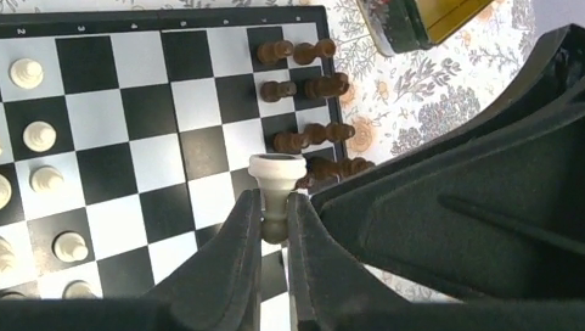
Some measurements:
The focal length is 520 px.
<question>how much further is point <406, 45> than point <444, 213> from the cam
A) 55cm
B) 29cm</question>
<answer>B</answer>
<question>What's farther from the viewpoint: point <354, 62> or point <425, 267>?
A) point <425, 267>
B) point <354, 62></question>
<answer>B</answer>
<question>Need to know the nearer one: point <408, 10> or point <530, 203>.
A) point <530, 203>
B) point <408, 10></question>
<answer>A</answer>
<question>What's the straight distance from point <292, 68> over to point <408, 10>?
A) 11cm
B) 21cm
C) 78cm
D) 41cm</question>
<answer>A</answer>
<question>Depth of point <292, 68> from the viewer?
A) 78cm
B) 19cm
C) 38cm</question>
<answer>C</answer>
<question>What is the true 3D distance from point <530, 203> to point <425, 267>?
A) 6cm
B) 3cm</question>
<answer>B</answer>
